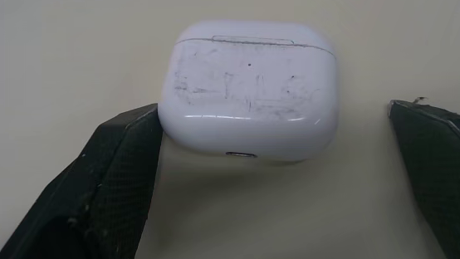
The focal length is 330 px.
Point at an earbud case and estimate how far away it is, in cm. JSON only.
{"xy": [252, 88], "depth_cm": 8.7}
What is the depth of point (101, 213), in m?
0.059
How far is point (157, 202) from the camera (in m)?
0.095
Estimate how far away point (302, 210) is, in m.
0.094
